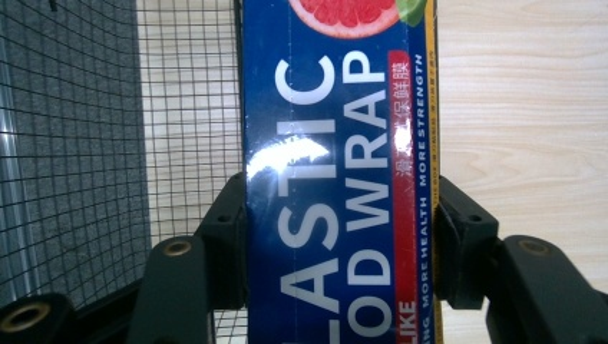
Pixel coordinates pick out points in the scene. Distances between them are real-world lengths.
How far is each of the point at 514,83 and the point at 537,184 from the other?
0.118m

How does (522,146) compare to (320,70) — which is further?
(522,146)

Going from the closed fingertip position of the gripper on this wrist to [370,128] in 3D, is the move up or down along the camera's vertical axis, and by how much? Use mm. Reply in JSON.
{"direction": "up", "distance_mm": 18}

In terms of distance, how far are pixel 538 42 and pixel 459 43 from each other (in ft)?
0.302

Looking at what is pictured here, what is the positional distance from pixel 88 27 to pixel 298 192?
3.939ft

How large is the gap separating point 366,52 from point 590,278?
1.531 ft

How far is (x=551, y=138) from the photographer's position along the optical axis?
0.353m

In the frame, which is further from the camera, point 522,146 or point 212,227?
point 522,146

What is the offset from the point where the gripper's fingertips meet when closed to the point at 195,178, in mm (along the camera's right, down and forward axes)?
(-124, -1, 214)

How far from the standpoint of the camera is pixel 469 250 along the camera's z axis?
0.232 ft

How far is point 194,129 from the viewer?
0.324 metres

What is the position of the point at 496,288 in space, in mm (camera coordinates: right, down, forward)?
(43, 26, 68)

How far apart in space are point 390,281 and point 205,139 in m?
0.285

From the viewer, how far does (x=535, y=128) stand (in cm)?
35.1

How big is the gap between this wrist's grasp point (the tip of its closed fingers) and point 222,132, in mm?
238

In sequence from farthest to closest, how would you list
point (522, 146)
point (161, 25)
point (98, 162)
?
point (98, 162), point (522, 146), point (161, 25)

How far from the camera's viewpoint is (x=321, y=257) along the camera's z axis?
77 mm

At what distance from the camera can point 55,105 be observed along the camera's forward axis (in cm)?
93.8

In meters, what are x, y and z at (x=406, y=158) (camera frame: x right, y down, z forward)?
(0.025, -0.003, 0.076)

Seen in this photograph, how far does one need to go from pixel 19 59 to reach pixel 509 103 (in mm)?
1267

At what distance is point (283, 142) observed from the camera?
0.078m

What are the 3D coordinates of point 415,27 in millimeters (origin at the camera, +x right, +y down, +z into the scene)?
(27, -35, 75)

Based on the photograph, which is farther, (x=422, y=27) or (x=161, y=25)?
(x=161, y=25)

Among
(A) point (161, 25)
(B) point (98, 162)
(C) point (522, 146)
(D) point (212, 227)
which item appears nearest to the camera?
(D) point (212, 227)

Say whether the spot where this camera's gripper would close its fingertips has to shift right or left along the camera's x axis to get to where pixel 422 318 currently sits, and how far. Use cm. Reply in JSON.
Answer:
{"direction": "right", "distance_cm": 1.9}

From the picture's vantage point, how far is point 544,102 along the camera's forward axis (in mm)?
350

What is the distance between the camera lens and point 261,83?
0.257 feet
